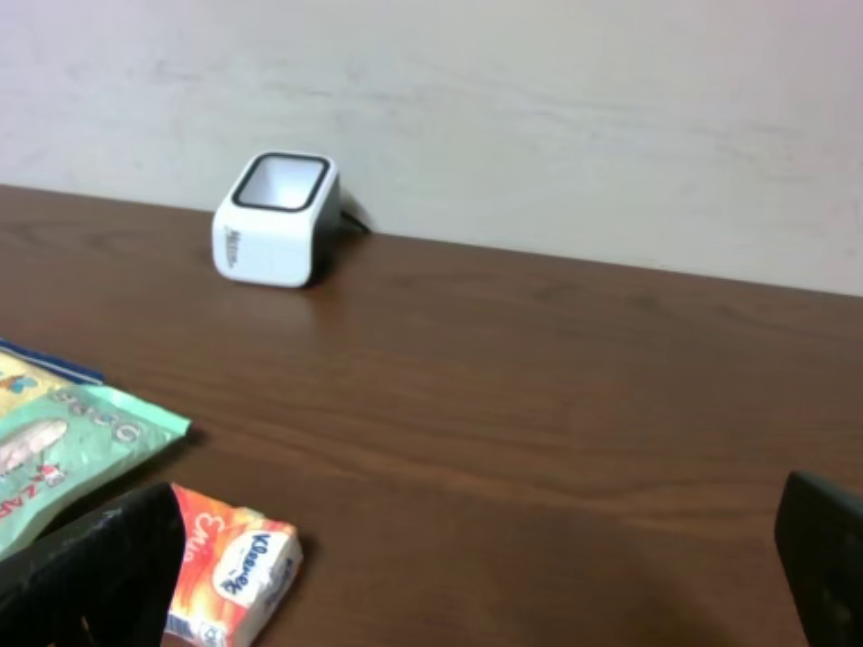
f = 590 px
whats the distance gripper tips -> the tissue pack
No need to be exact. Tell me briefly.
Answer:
Something like 7 inches.
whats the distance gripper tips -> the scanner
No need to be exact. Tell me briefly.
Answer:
Something like 16 inches.
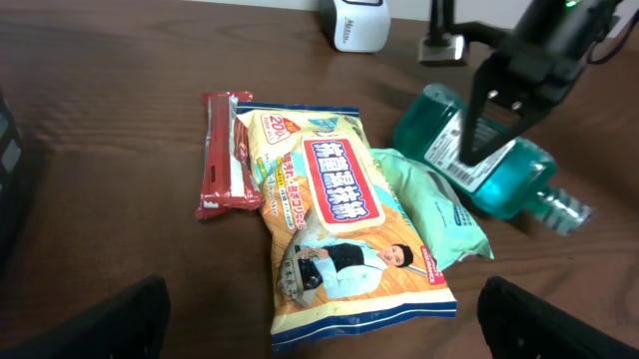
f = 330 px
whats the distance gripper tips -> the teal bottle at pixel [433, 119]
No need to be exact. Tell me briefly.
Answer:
Something like 10 inches.
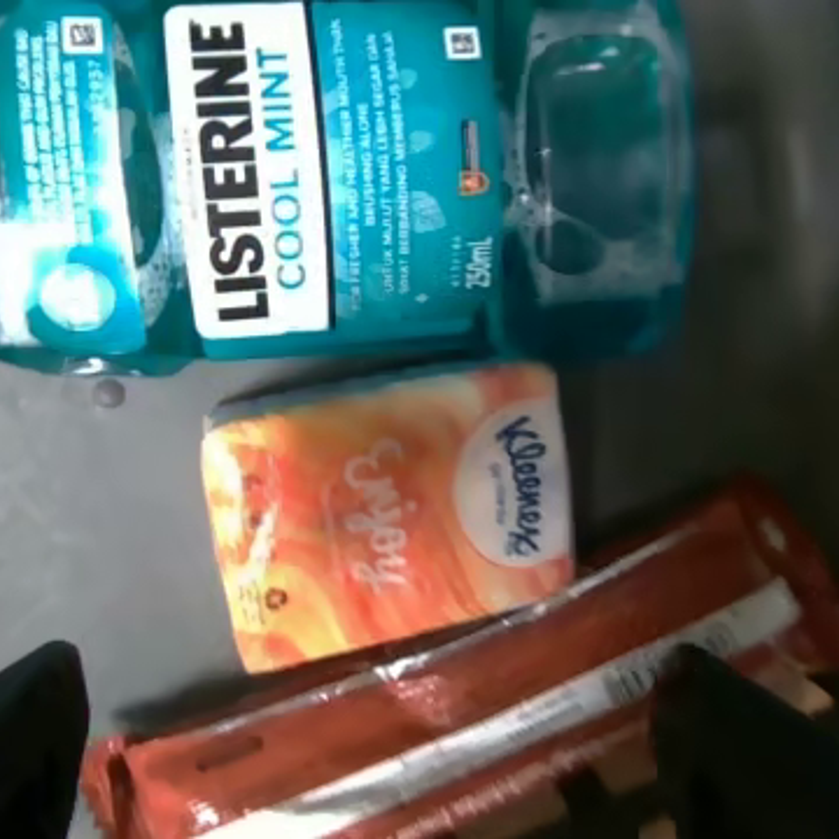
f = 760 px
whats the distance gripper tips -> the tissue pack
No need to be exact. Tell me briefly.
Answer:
Something like 2 inches.
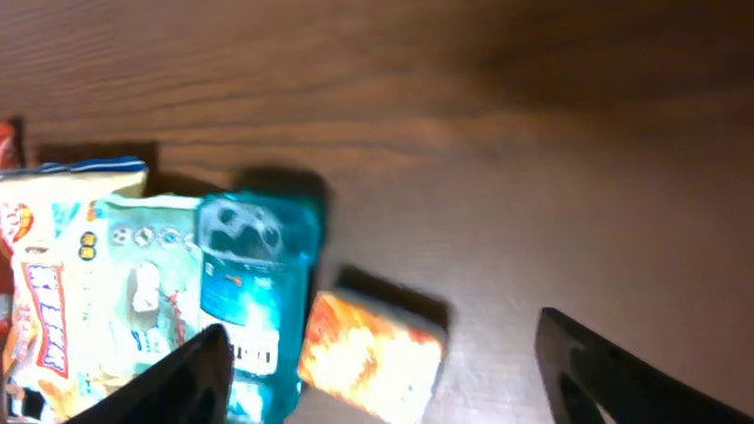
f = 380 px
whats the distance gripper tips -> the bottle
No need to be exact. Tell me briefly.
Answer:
Something like 5 inches.
